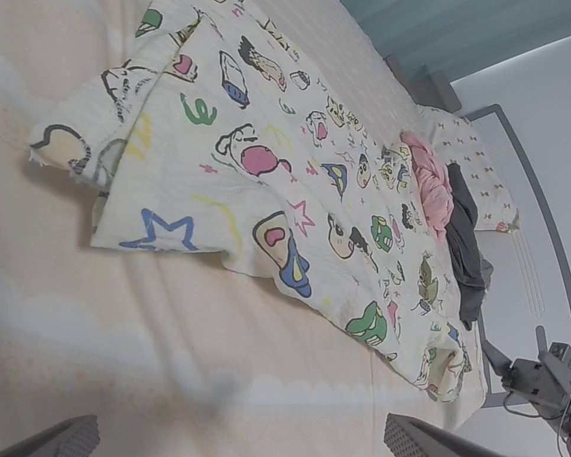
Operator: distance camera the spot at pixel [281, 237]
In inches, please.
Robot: About 5.7 inches.
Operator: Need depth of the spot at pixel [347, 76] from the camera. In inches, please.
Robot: About 21.8 inches.
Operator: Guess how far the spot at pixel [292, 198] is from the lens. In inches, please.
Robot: About 7.9 inches.
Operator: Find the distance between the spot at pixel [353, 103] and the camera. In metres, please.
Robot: About 0.508 metres.
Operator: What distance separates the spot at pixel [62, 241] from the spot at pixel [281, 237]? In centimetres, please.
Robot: About 9.3 centimetres.
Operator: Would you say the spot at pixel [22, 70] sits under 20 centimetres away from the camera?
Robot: Yes.
